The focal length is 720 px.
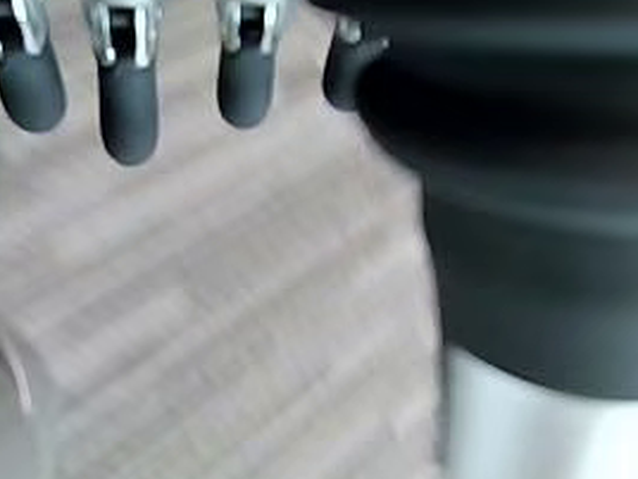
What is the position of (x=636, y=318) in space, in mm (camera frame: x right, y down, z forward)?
(36, 9, 90)

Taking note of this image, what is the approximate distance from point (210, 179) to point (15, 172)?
0.684 feet

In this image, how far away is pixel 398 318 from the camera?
92.6cm

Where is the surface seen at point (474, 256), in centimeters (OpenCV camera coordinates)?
(1.8, 0.2, 9.2)

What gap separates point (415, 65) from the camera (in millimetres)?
68

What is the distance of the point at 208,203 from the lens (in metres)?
0.739

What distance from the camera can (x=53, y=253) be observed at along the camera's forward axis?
0.618m

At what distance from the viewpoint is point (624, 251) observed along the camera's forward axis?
0.272ft

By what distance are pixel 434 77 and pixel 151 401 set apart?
2.154 feet

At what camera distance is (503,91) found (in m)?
0.063

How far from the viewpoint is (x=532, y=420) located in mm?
107

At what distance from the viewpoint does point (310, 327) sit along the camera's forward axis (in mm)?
825

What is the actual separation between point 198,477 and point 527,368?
0.664 m

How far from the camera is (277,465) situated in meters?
0.780

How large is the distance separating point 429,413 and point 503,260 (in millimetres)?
901

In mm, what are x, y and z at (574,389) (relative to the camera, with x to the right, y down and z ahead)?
(33, 20, 100)

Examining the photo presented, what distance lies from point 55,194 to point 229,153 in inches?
7.99
